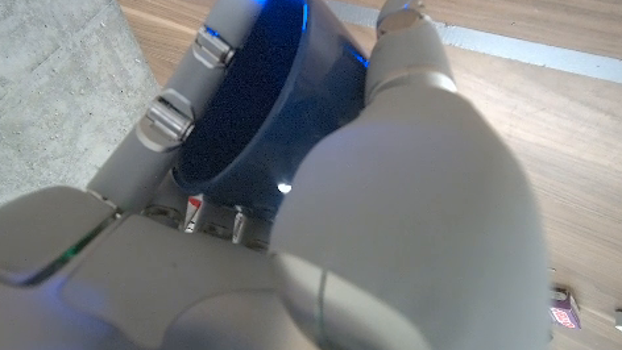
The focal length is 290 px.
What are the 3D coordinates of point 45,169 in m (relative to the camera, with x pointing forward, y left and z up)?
(0.398, 0.415, 0.008)

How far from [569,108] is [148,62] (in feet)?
1.941

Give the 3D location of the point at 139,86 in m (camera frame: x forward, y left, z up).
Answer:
(0.513, 0.332, 0.159)

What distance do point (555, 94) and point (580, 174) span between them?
0.113 metres

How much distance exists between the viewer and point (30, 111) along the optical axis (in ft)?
1.138

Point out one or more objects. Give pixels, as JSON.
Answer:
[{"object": "dark blue cup", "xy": [258, 91]}]

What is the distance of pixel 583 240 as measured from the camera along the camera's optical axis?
1.473ft

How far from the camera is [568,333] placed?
795 mm

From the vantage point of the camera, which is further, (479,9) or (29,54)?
(29,54)

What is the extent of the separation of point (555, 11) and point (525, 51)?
1.38 inches

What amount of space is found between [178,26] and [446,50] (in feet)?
1.160

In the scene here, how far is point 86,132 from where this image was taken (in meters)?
0.443

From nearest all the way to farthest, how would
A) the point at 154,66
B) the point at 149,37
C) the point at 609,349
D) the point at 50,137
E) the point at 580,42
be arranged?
the point at 580,42 < the point at 50,137 < the point at 149,37 < the point at 154,66 < the point at 609,349

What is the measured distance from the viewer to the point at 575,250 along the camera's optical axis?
0.472 metres

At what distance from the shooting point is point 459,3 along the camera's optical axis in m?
0.267

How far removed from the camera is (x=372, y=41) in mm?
320

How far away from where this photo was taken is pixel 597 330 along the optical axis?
72.4cm

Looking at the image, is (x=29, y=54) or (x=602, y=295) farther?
(x=602, y=295)
